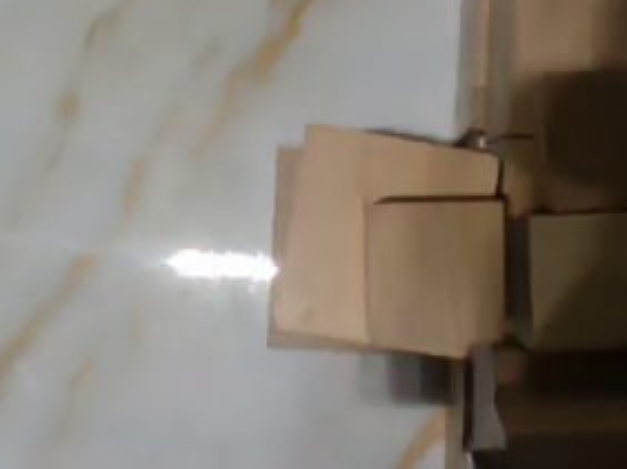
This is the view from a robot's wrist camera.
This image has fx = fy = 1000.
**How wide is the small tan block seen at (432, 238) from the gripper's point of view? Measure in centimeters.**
3.2 centimeters

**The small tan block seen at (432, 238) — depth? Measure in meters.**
0.235 meters

